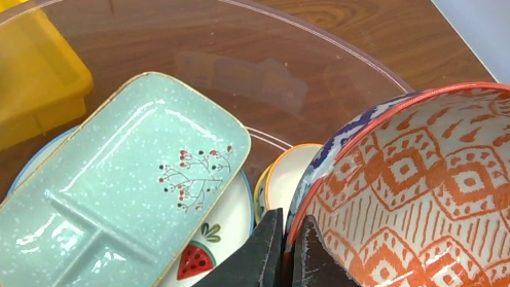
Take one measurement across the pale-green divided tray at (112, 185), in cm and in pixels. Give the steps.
Actual span ≈ 13.8 cm
Edges: (51, 149), (180, 253)
Span in pixels = √((180 − 51)² + (253 − 149)²) = 166 px
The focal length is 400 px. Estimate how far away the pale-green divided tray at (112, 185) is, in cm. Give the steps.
Depth = focal length × actual span ÷ span in pixels = 400 × 13.8 ÷ 166 = 33.3 cm
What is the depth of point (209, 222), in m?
0.377
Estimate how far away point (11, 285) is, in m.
0.292
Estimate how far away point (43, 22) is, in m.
0.316
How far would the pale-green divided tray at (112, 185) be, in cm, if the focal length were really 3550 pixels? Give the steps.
Depth = focal length × actual span ÷ span in pixels = 3550 × 13.8 ÷ 166 = 295.1 cm
